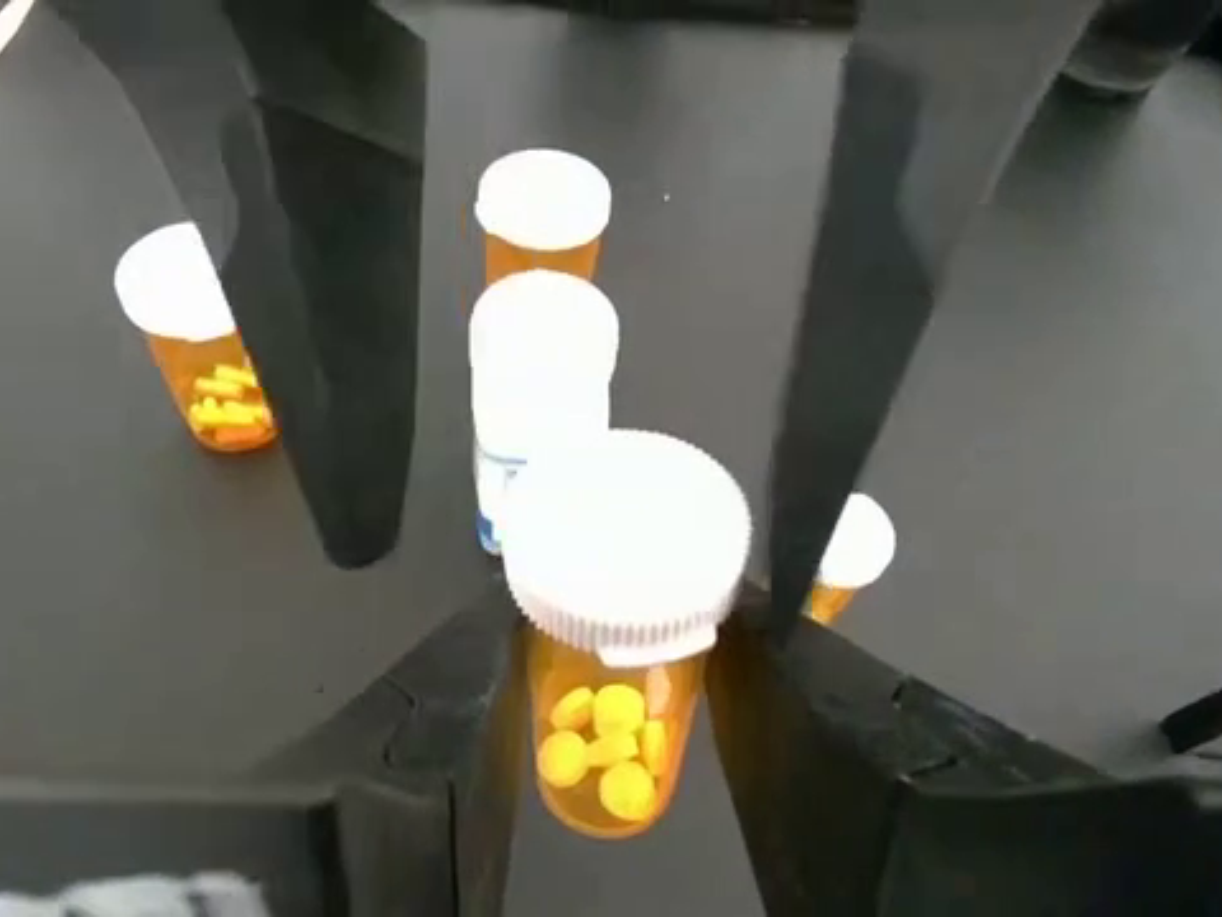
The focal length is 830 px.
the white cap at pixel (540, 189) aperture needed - 0.044 m
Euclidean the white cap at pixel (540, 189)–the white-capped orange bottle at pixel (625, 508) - 0.220 m
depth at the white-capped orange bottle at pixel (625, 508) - 0.085 m
